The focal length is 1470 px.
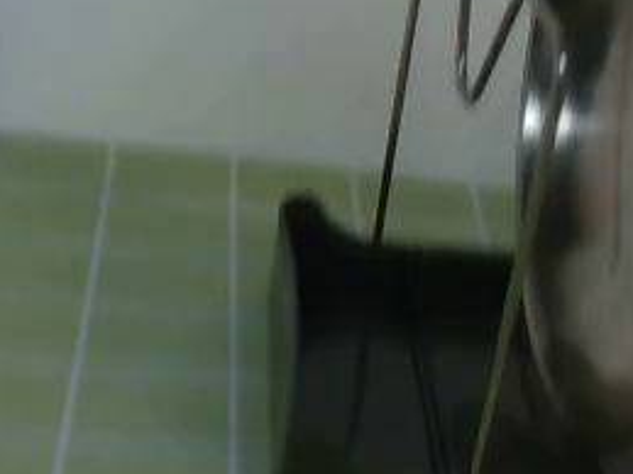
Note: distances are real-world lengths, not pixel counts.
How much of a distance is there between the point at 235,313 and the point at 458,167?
159mm

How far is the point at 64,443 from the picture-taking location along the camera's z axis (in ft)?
1.42

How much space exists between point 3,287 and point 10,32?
0.451 ft

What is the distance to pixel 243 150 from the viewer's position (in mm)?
628

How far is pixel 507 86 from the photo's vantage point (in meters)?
0.61

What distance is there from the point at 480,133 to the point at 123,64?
153mm

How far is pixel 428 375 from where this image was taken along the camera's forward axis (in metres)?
0.49

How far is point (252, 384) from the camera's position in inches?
18.67

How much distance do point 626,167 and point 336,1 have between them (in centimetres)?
17.9

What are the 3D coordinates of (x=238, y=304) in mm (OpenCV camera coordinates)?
(-28, 24, 519)

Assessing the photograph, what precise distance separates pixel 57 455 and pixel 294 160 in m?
0.23

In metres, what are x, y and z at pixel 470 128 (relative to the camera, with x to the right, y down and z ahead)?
(0.065, -0.046, 0.624)

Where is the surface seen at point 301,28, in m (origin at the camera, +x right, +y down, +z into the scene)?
(-0.006, -0.085, 0.600)

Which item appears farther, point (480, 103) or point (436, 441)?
point (480, 103)

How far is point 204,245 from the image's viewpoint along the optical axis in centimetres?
55.4

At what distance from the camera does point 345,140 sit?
24.65 inches

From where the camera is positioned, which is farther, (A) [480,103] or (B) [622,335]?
(A) [480,103]

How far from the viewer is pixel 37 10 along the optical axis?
0.59 metres

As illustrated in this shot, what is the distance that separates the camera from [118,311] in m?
0.50

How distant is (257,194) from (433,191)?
0.08 meters
